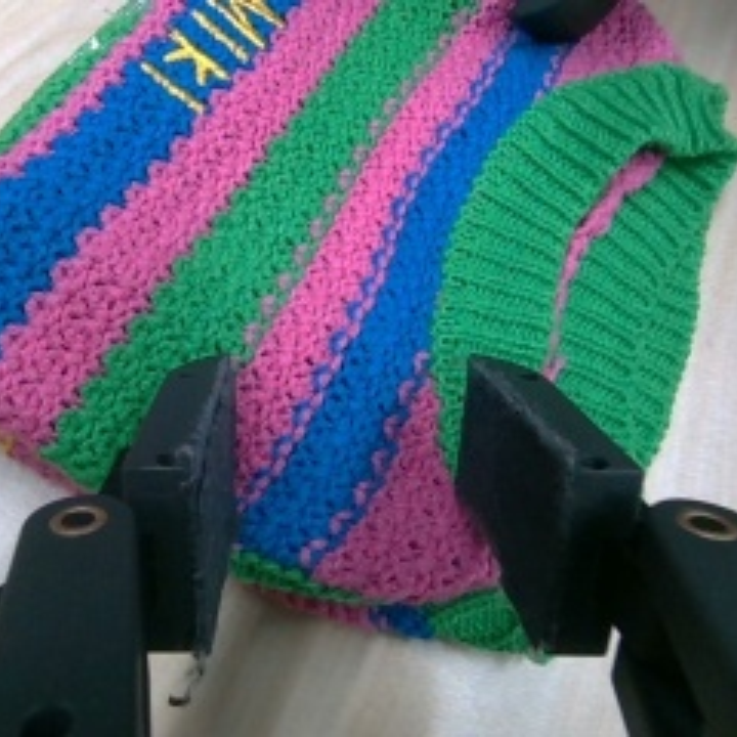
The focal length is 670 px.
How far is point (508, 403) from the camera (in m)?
0.083
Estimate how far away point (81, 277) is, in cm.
9.7
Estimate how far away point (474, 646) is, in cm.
11.3
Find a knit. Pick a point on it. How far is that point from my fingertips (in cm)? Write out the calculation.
Where the fingertips would meet: at (348, 413), depth ≈ 11.4 cm
Knit: at (351, 191), depth ≈ 11.5 cm
Forward = object depth − fingertip depth = 11.5 − 11.4 = 0.1 cm
Right of the fingertips ≈ 0.1 cm
Down from the fingertips ≈ -3.8 cm
Total distance = √(forward² + right² + down²) = √(0.1² + 0.1² + (-3.8)²) = 3.8 cm
